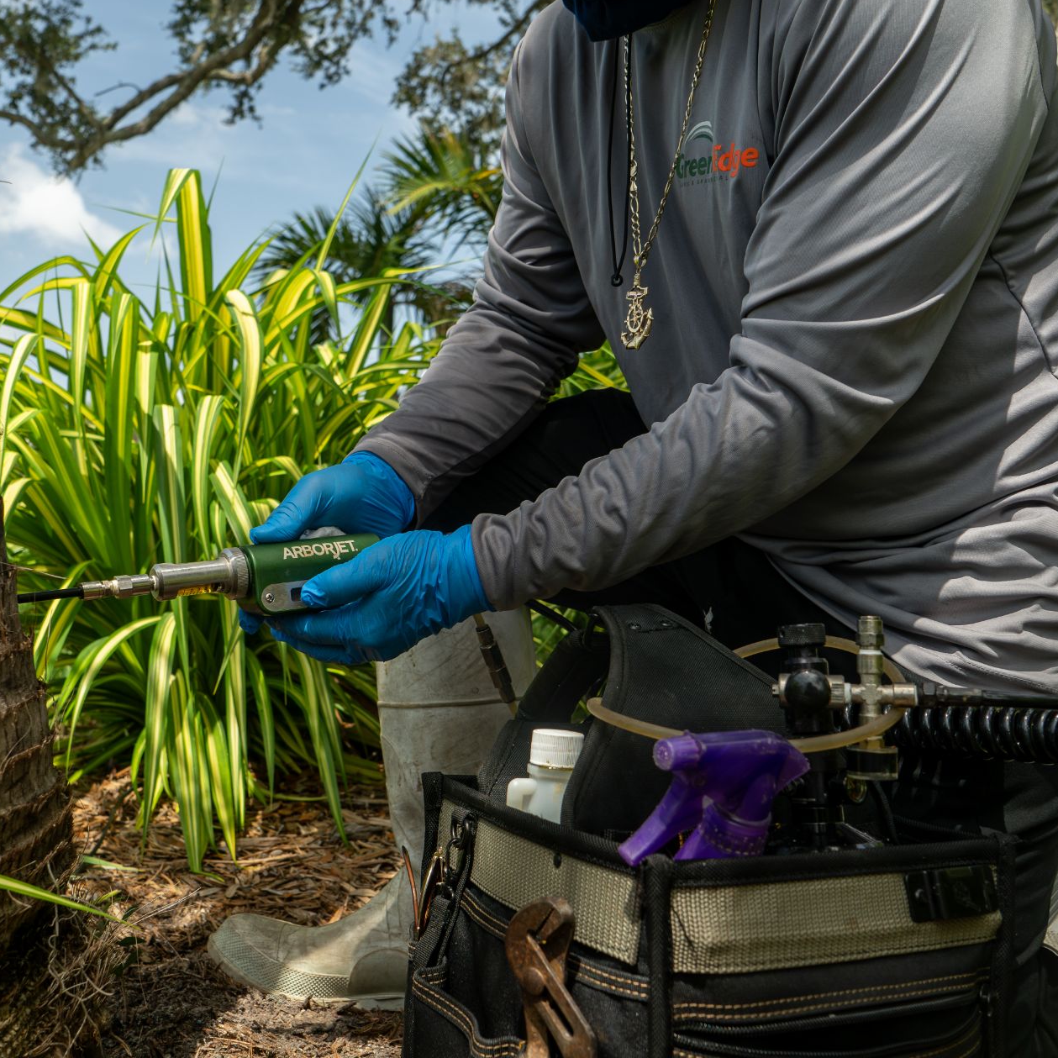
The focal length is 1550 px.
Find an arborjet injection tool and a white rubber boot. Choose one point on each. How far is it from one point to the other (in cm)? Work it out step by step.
Arborjet injection tool: pixel (228, 575), depth ~ 117.1 cm
White rubber boot: pixel (413, 744), depth ~ 140.3 cm
Offset across the image ~ 21.6 cm
Depth offset = 140.3 - 117.1 = 23.2 cm
Straight-line distance = sqrt(offset across the image**2 + depth offset**2) = sqrt(21.6**2 + 23.2**2) = 31.7 cm
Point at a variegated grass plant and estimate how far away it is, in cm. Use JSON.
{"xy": [183, 489], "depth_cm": 170.5}
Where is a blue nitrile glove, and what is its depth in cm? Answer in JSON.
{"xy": [386, 599], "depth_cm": 116.0}
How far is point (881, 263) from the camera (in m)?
1.05
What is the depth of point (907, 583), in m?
1.12
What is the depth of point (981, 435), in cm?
110.2
